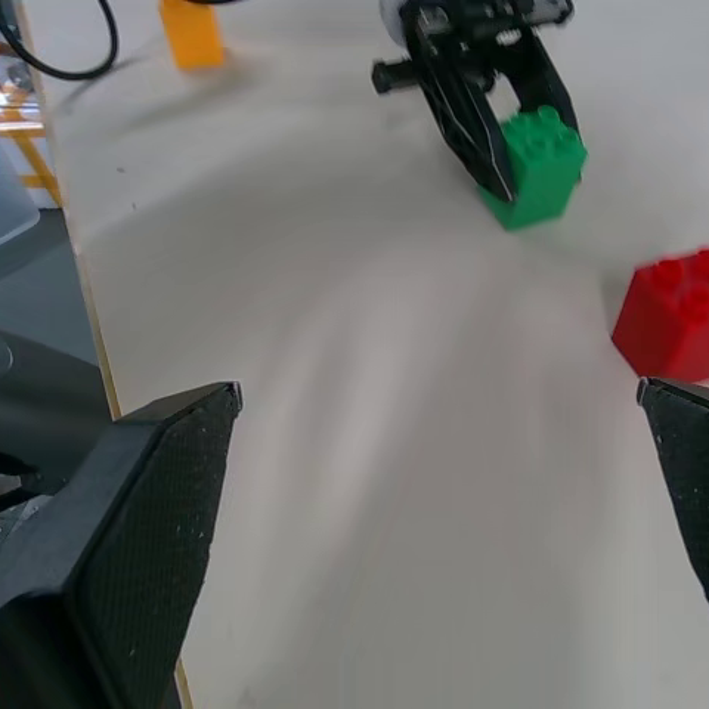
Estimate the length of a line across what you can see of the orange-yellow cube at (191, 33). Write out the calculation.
Physical size ~ 3.2 cm
Endpoints: (168, 40), (217, 26)
Size in the image = sqrt((217 - 168)**2 + (40 - 26)**2) = 51 px
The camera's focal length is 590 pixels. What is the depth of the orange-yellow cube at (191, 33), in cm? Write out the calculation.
Depth = focal length * physical size / size in the image = 590 * 3.2 / 51 = 37.0 cm
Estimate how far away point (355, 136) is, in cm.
32.7
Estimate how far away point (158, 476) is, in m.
0.070
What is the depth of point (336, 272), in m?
0.254
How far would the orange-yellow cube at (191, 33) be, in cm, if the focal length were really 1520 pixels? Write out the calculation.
Depth = focal length * physical size / size in the image = 1520 * 3.2 / 51 = 95.4 cm
